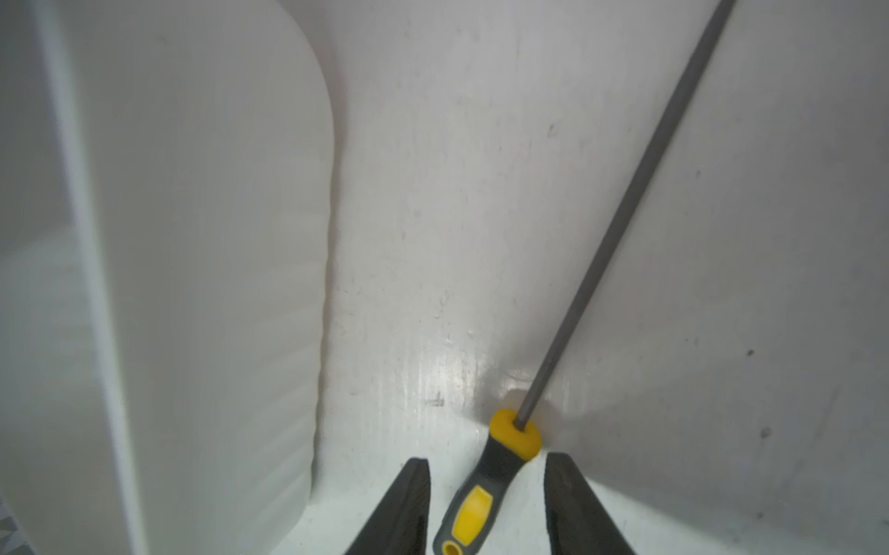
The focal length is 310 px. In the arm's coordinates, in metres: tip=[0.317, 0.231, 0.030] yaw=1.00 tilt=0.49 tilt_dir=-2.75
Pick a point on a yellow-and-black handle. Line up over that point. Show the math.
Yellow-and-black handle: pixel (514, 446)
Where the gripper would land: (478, 430)
Error right in the image ~ 0.016 m
Error up in the image ~ 0.005 m, after correcting for the viewing angle (in raw pixels, the point is below the landing spot)
Image right, in the arm's axes = (cos(yaw), sin(yaw)) = (cos(1.00), sin(1.00)) = (0.540, 0.841)
Image up, in the arm's axes = (-sin(yaw), cos(yaw)) = (-0.841, 0.540)
Move = error right * image right + error up * image up = 0.016 * (0.540, 0.841) + 0.005 * (-0.841, 0.540) = (0.004, 0.016) m
Goal = tip + move = (0.317, 0.231) + (0.004, 0.016) = (0.321, 0.247) m
Length of the move = sqrt(0.004**2 + 0.016**2) = 0.016 m
Already lined up (within 0.02 m)? 0.016 < 0.02, so yes
